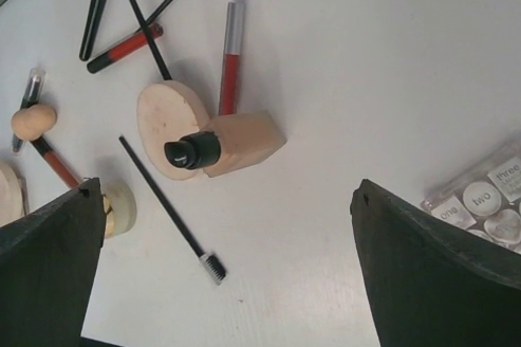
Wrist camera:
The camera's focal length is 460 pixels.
In this gripper-camera view, which is closer to the fingertips: the lid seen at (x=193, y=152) or the round compact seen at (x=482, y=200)?
lid
Which way, left or right, should the small beige bottle be dragged across the image to reach the round compact?
right
If the robot picked up the round compact and carried it over to the small beige bottle, would it move up or down in the image?
up
